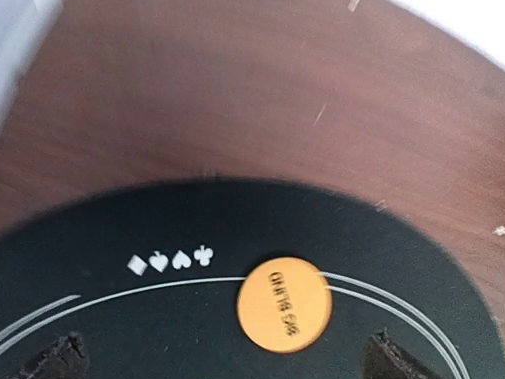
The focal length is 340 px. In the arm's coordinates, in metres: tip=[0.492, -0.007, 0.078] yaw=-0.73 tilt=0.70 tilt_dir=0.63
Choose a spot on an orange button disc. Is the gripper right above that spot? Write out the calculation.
Orange button disc: at (285, 304)
Spot straight below the gripper: (203, 323)
Error right in the image ≈ 0.042 m
Error up in the image ≈ 0.009 m
Image right, in the arm's axes = (cos(yaw), sin(yaw)) = (cos(-0.73), sin(-0.73)) = (0.745, -0.667)
Image up, in the arm's axes = (-sin(yaw), cos(yaw)) = (0.667, 0.745)
Move = error right * image right + error up * image up = 0.042 * (0.745, -0.667) + 0.009 * (0.667, 0.745) = (0.037, -0.021) m
Goal = tip + move = (0.492, -0.007) + (0.037, -0.021) = (0.529, -0.028) m
Distance to move = sqrt(0.037^2 + (-0.021)^2) = 0.043 m
Lined up (within 0.02 m)? 0.043 >= 0.02, so no
